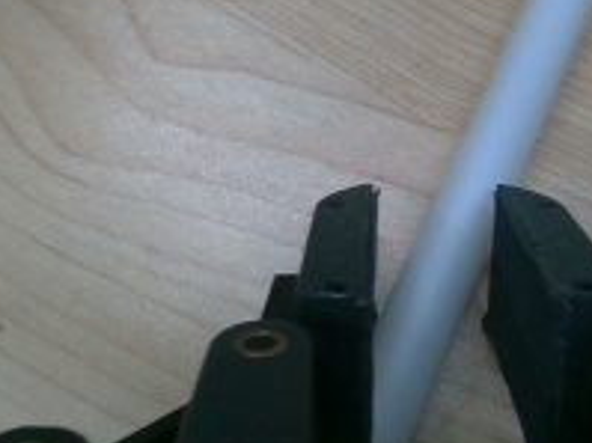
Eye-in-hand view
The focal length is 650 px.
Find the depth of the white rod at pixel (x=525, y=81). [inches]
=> 4.5 in or so.
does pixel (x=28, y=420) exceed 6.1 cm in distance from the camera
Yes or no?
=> yes
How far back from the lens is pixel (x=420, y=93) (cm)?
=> It's 12.2 cm away.
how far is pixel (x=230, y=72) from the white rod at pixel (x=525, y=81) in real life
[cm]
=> Just about 5.7 cm.
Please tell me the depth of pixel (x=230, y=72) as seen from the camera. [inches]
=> 5.1 in.
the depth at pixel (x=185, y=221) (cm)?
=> It's 12.1 cm away.
